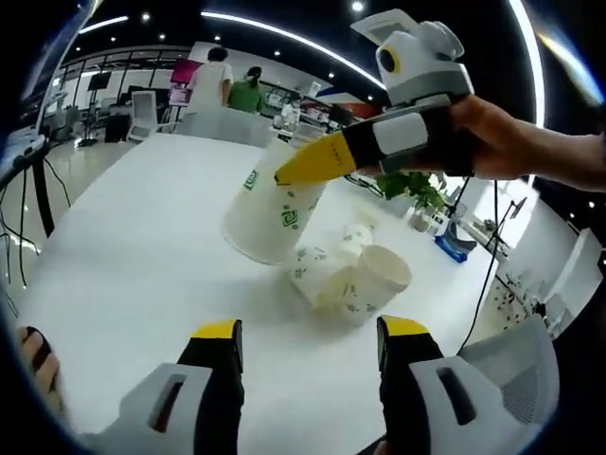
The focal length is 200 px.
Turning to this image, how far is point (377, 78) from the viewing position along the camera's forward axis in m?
3.388

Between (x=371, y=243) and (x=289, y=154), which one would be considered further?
(x=371, y=243)

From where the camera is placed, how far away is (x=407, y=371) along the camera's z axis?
5.4 centimetres

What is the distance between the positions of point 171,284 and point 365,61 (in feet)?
15.126

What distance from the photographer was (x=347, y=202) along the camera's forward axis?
710 millimetres

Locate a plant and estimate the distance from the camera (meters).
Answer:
(412, 184), 0.744 meters

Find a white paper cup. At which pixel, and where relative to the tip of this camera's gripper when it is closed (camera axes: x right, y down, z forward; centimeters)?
(273, 211), offset (-2.2, -6.2, 1.8)

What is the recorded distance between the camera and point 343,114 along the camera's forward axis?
12.105ft

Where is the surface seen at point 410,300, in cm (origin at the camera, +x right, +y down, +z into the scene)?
(19.8, 14.2, 33.1)

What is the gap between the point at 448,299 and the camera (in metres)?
0.377

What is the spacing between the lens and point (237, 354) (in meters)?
0.076

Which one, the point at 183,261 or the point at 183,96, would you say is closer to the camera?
the point at 183,261

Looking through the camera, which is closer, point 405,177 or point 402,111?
point 402,111

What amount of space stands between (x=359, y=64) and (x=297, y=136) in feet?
7.917

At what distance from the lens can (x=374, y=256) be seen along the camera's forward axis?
10.13 inches

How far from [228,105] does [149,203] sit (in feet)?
7.063

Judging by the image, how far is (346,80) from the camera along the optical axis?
433.6 centimetres

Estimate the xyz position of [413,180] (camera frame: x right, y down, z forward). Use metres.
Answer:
(0.438, -0.193, 0.732)

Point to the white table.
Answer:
(133,246)

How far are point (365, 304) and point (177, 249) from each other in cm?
26.5
